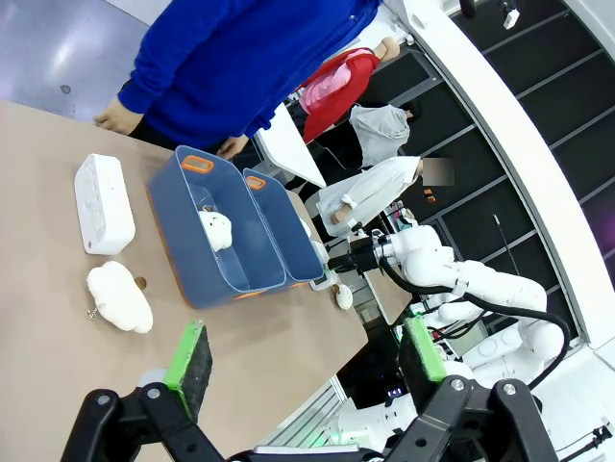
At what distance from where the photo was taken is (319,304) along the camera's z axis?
37.93 inches

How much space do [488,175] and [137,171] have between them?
12.479 feet

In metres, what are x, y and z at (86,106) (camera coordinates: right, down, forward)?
(-1.220, -0.715, 1.562)

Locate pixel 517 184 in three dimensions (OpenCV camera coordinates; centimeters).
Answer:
(231.1, -56.9, 332.8)

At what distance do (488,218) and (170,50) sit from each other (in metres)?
3.819

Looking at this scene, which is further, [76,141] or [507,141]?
[507,141]

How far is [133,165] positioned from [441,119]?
3.748m

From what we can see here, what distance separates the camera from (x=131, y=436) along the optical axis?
0.291ft

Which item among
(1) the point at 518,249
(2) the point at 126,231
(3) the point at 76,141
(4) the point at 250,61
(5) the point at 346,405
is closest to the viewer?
(2) the point at 126,231

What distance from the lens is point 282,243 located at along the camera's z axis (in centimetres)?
89.0

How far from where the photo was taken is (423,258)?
2.654 feet

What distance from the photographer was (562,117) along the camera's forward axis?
2.943 metres

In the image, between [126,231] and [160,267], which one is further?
[160,267]

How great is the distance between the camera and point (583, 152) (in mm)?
2877

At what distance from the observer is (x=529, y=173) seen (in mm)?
3185

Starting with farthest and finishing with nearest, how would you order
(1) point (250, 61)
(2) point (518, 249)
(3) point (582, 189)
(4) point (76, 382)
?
(2) point (518, 249), (3) point (582, 189), (1) point (250, 61), (4) point (76, 382)

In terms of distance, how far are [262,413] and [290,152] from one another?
1190mm

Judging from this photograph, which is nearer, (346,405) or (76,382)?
(76,382)

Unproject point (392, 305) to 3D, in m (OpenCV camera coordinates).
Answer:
(0.548, 0.444, 2.164)

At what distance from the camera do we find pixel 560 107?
2.934 m

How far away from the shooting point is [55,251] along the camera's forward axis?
359 millimetres

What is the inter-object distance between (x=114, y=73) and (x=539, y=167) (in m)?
3.991

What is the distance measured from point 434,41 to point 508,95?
104.8cm
